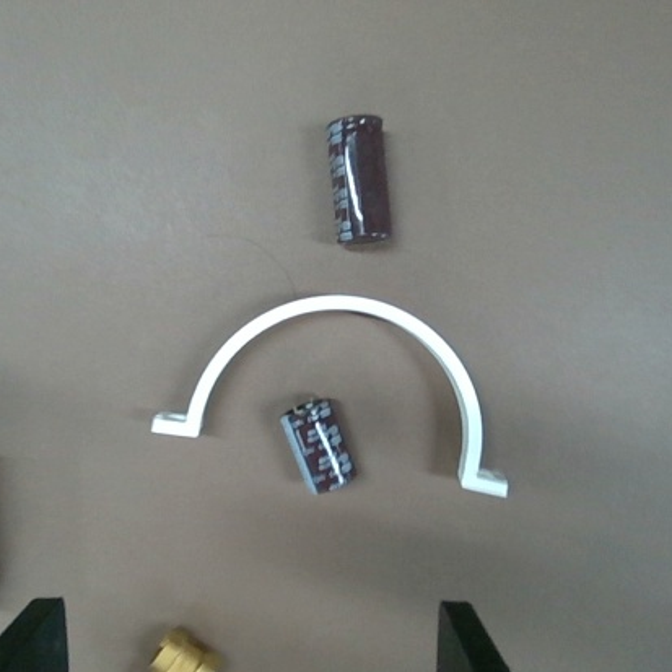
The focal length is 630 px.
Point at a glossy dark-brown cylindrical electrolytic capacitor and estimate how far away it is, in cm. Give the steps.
Location: (357, 137)
Edges: (353, 115), (365, 243)
Apparent size = √((365 − 353)² + (243 − 115)²) = 129 px
True size ≈ 6.4 cm
Depth = focal length × true size / apparent size = 630 × 6.4 / 129 = 31.3 cm
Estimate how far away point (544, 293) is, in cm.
35.3
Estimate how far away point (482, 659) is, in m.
0.122
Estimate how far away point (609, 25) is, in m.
0.332
